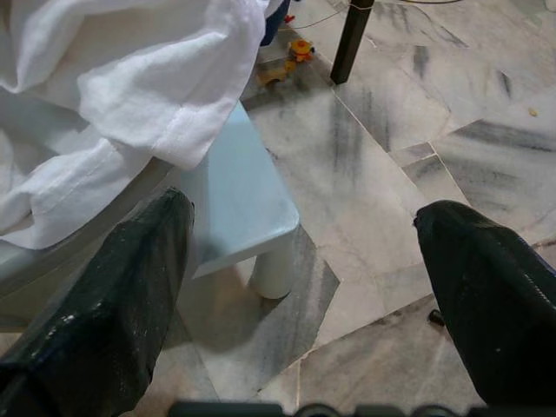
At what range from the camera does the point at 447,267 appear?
85 mm

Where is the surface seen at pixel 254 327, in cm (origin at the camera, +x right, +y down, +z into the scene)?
(-4.6, 23.6, 68.2)

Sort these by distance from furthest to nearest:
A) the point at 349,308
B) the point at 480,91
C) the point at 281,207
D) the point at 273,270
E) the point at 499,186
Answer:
the point at 480,91 > the point at 499,186 > the point at 349,308 > the point at 273,270 > the point at 281,207

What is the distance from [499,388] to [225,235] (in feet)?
1.303

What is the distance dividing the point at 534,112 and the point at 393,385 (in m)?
0.916

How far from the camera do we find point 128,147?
138mm

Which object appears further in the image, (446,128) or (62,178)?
(446,128)

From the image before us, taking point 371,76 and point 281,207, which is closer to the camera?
point 281,207

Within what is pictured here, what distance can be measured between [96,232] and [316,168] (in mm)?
741

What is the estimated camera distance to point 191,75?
138 mm

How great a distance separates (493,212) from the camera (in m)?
0.872

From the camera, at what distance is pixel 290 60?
3.365ft

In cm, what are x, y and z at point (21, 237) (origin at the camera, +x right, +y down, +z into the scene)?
(-9.5, 1.2, 13.0)

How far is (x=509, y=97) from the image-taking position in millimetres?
1075

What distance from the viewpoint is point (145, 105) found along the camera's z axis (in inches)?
5.29

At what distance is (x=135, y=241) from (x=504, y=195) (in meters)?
1.025

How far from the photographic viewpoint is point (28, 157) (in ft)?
0.447

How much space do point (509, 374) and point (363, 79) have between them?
3.507 feet

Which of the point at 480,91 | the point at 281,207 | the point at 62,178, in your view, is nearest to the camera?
the point at 62,178

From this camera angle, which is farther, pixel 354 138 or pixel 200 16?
pixel 354 138

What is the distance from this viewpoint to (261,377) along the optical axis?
2.115 feet

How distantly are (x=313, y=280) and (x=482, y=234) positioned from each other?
0.681m

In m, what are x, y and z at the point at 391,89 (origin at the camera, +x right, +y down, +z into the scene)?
(0.330, -0.336, 1.027)
